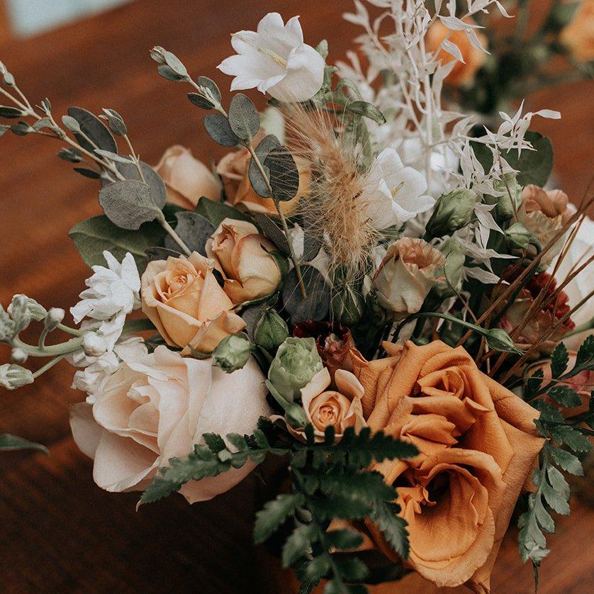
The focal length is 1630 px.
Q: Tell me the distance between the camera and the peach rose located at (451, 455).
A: Around 28.5 inches
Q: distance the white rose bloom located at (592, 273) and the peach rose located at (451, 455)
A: Around 4.9 inches
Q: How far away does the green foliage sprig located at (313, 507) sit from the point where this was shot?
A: Around 27.5 inches
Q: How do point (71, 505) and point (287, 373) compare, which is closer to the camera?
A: Point (287, 373)
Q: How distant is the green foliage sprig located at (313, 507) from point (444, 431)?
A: Around 2.8 inches
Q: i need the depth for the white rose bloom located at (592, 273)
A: Around 31.1 inches
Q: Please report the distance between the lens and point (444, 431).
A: Around 28.7 inches
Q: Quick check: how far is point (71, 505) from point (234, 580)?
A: Around 4.5 inches
